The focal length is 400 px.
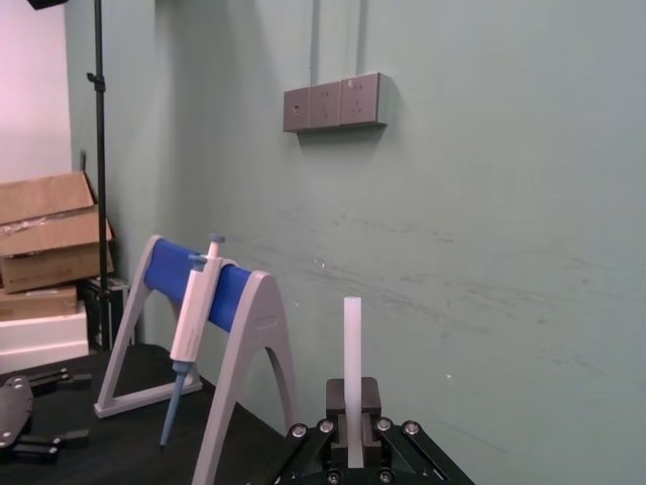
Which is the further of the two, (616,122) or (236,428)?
(236,428)

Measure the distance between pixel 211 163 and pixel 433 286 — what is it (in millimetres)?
791

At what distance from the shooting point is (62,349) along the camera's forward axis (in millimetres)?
1553

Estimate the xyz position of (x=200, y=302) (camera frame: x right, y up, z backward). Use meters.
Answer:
(-0.141, -0.060, -0.440)

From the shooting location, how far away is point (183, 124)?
4.241 ft

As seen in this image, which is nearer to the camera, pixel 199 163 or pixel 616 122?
pixel 616 122

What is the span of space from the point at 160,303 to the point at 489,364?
1325 mm

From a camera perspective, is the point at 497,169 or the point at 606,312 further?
the point at 497,169

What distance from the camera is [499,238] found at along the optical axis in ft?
2.00

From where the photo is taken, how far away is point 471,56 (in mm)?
622

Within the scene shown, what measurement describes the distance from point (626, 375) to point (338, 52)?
2.425 ft

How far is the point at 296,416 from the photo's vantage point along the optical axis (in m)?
0.48

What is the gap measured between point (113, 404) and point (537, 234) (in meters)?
0.68

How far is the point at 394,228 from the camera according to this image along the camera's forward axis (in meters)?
0.74

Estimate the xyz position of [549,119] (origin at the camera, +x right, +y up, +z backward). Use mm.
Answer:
(312, 181, -552)

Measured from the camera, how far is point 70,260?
1651mm

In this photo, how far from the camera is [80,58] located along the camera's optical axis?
6.770 feet
